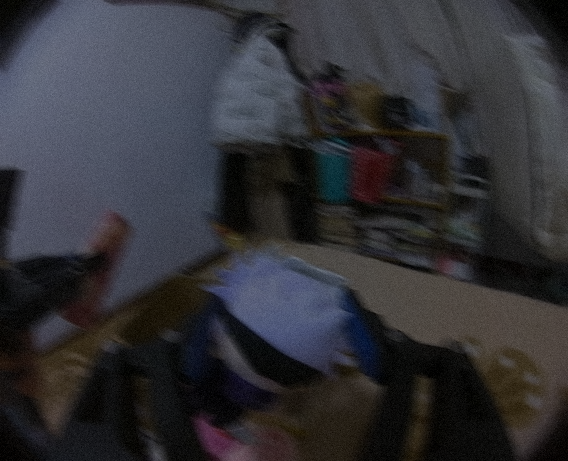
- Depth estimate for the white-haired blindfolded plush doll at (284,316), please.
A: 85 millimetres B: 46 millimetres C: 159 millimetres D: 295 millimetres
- A: 85 millimetres
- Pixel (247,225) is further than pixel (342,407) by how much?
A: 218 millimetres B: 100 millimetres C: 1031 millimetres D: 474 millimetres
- C: 1031 millimetres
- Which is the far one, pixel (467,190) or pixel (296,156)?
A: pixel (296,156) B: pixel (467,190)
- A: pixel (296,156)
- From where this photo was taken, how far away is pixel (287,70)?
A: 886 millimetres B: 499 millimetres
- A: 886 millimetres
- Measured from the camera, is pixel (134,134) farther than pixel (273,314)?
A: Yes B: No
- A: Yes
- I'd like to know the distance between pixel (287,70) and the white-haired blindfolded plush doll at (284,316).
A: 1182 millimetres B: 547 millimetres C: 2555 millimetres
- A: 1182 millimetres
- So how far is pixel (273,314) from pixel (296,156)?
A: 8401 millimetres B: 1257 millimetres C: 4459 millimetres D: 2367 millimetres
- B: 1257 millimetres
